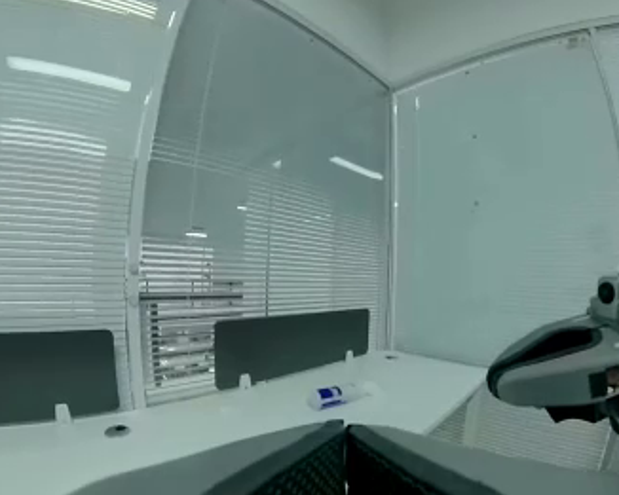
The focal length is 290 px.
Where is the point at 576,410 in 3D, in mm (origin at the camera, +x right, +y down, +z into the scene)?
(200, 118, 140)

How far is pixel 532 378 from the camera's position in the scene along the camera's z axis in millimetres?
143

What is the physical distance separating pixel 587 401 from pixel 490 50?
5.643 ft

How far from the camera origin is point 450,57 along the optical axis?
136.0 cm

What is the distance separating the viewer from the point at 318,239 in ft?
4.102

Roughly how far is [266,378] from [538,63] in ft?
6.106

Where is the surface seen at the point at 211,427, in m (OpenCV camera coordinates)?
(-0.271, 0.469, 0.659)

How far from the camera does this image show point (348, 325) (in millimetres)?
1282

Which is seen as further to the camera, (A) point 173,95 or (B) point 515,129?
(B) point 515,129

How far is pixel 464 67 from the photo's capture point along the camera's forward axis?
132.7 centimetres

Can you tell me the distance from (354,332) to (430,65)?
156.8 cm

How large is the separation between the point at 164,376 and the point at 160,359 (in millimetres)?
56

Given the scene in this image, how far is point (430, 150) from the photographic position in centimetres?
145.7

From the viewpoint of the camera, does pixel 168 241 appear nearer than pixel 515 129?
Yes

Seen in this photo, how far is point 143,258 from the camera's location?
811mm

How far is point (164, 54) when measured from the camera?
0.870m

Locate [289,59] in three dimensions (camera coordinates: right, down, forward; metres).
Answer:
(-0.105, -0.864, 1.226)

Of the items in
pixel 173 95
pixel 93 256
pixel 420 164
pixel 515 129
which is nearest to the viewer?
pixel 93 256

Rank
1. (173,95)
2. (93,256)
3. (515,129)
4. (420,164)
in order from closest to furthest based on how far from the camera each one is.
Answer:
(93,256), (173,95), (515,129), (420,164)

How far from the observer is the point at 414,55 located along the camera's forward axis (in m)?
1.557

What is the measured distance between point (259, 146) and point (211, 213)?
1.094ft

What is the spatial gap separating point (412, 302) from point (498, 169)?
0.792m

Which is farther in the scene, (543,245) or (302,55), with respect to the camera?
(302,55)
